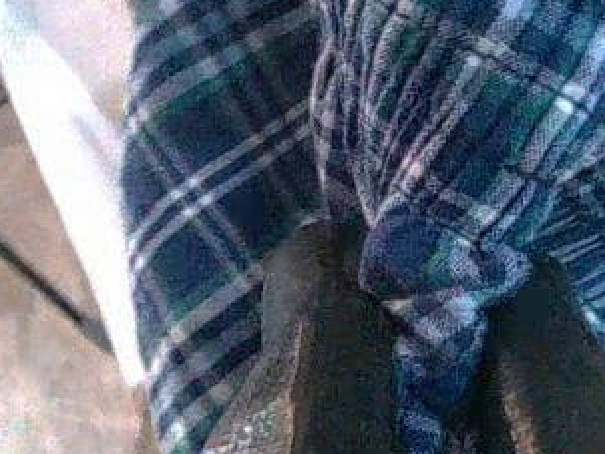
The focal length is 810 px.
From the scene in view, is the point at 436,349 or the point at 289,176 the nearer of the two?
the point at 436,349

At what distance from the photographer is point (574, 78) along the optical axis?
62mm

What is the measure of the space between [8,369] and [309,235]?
1.165m

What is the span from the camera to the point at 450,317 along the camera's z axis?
0.219 feet

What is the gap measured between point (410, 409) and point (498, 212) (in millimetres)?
19

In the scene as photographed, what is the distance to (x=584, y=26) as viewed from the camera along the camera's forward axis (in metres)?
0.061

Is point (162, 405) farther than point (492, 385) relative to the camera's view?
Yes

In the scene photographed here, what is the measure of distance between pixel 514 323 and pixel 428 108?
19mm

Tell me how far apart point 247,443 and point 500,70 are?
0.114 feet

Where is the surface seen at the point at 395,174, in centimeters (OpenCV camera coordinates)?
(0.8, -0.5, 7.1)

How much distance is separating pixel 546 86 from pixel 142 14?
7.3cm

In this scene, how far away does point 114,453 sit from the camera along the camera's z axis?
39.75 inches

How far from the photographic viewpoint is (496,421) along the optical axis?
0.209ft

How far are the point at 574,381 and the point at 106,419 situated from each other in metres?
1.046

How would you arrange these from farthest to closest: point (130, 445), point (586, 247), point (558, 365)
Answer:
point (130, 445)
point (586, 247)
point (558, 365)

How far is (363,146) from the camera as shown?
0.247 ft

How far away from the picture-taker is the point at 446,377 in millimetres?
68

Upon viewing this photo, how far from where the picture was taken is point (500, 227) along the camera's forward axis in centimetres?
6.8

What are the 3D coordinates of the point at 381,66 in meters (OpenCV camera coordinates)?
(0.007, -0.014, 0.068)

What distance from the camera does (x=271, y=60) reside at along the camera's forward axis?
113mm

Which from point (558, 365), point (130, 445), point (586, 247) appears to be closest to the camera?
point (558, 365)

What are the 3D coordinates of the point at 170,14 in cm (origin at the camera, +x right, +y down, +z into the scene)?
(-1.8, -3.0, 11.5)
